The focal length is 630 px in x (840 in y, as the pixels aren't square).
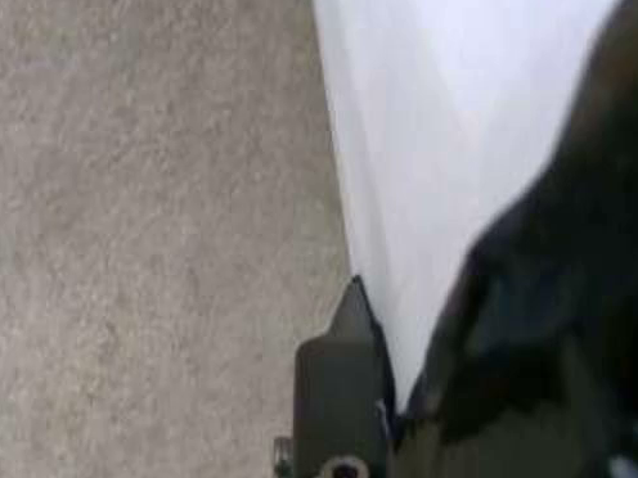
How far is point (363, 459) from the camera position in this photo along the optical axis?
10.4 cm

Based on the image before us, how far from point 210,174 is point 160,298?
5.1 cm

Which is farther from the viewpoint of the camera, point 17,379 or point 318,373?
point 17,379

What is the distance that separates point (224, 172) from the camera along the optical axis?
30.4cm

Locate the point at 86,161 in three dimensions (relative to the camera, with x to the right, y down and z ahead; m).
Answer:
(-0.104, -0.026, 0.285)

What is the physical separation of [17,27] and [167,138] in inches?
2.74

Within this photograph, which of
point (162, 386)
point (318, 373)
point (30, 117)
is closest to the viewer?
point (318, 373)

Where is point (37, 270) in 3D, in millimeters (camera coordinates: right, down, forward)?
(-127, 11, 284)

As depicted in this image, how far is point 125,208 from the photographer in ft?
0.959

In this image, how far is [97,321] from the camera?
29.4cm

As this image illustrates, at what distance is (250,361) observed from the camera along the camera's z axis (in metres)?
0.318

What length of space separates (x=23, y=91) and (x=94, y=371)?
99 mm

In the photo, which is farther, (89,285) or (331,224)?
(331,224)

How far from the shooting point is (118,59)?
284 mm

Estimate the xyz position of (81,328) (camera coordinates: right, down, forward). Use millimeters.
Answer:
(-111, 32, 292)

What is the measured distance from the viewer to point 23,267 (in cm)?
28.2

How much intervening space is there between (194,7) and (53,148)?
7.8 centimetres

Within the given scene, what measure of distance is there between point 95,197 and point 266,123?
83mm

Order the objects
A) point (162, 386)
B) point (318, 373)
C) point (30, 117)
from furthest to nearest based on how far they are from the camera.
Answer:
1. point (162, 386)
2. point (30, 117)
3. point (318, 373)

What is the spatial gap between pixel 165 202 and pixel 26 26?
0.259 ft

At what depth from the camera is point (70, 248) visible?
0.287 m

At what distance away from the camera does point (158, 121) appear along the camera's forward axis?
0.959ft

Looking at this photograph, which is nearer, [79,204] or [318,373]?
[318,373]
